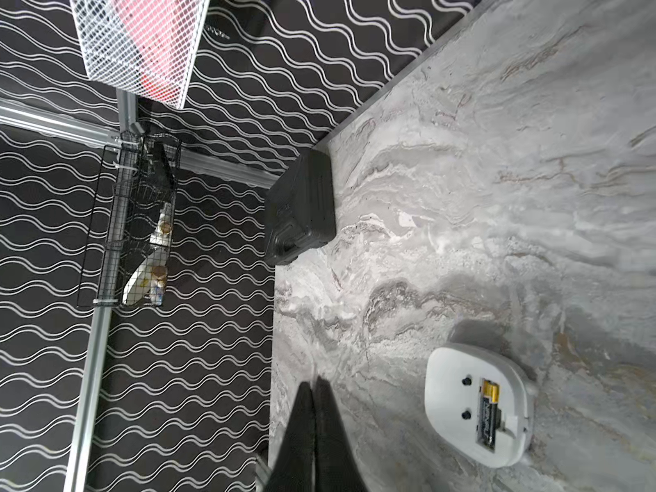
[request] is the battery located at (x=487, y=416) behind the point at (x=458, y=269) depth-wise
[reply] No.
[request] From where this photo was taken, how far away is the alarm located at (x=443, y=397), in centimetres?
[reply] 29.9 centimetres.
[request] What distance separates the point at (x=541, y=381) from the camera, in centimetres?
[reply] 26.5 centimetres.
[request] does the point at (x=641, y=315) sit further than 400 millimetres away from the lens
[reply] No.
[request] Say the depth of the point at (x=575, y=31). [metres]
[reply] 0.273 metres.
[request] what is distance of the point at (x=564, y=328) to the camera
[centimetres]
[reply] 25.5 centimetres.
